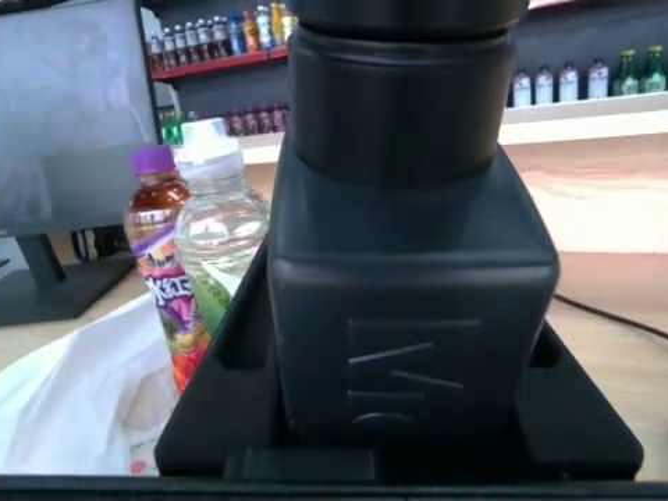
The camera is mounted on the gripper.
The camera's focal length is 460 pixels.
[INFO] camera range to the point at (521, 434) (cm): 7.0
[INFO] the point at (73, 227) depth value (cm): 65.0
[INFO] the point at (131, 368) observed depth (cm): 40.6
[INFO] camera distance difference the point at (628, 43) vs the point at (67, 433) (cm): 134.2
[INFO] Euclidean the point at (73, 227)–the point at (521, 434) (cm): 70.7
